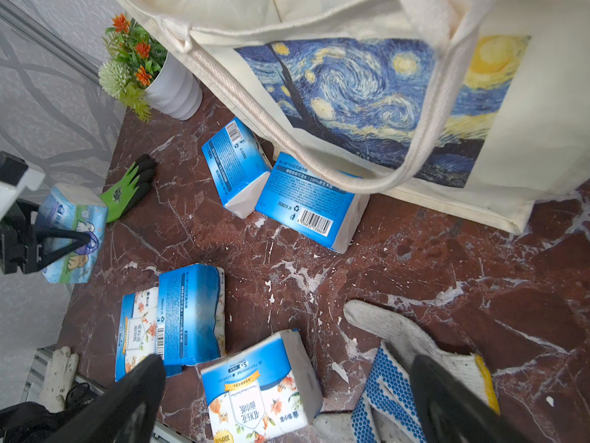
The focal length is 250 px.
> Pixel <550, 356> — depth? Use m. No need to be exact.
0.26 m
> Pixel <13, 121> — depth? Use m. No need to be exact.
0.57 m
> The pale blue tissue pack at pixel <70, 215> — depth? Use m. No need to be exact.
0.38 m
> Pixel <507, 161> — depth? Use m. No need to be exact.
0.21 m
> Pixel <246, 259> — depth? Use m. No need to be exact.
0.43 m
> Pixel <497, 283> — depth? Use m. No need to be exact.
0.29 m
